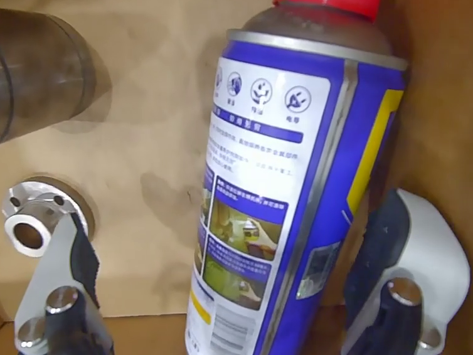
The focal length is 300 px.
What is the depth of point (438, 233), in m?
0.081
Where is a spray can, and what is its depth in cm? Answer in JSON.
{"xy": [308, 81], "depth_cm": 8.4}
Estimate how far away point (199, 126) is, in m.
0.151
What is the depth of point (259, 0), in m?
0.124
